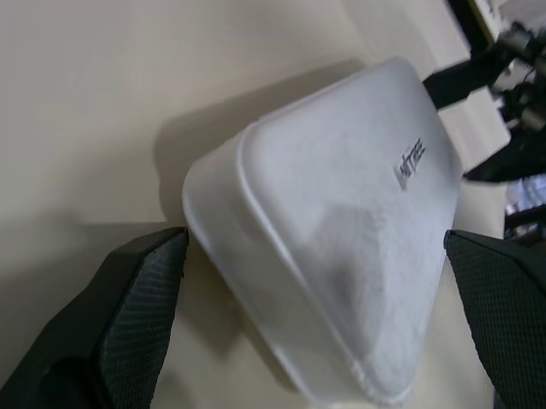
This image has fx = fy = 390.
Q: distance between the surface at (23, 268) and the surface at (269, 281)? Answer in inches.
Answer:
about 2.0 inches
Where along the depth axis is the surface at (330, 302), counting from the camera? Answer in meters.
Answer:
about 0.087 meters
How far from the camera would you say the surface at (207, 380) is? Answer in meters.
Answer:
about 0.093 meters
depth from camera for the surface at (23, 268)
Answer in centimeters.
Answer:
about 7.8 centimeters
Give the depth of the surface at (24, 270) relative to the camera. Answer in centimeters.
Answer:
about 7.8 centimeters
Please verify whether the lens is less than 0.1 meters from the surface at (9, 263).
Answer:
yes
